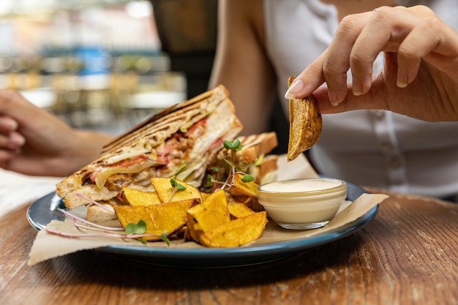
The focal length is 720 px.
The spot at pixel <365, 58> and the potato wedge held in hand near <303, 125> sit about 7.4 cm from each other.
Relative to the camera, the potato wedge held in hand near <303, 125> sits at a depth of 55.2 cm.
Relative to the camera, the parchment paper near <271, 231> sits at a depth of 54.1 cm.
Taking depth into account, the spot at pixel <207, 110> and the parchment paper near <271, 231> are 20.0 cm apart.
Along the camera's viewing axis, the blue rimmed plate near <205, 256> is 46.1 cm out.
